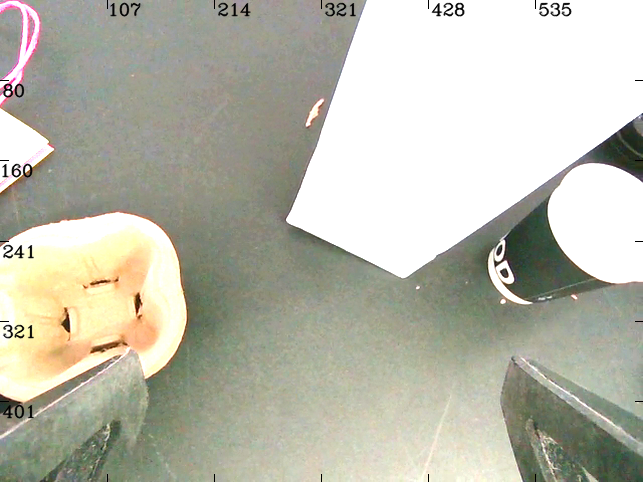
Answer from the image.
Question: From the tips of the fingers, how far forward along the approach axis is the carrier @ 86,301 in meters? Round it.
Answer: 0.14

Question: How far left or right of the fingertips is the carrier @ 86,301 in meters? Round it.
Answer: left by 0.16

